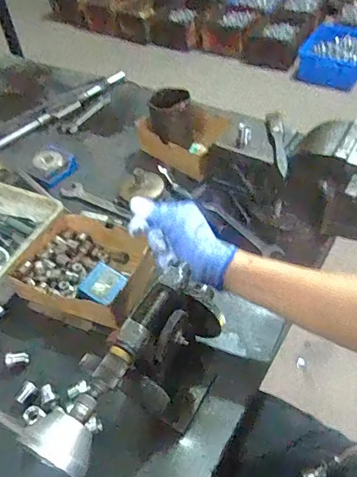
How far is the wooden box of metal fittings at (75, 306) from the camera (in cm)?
59.0
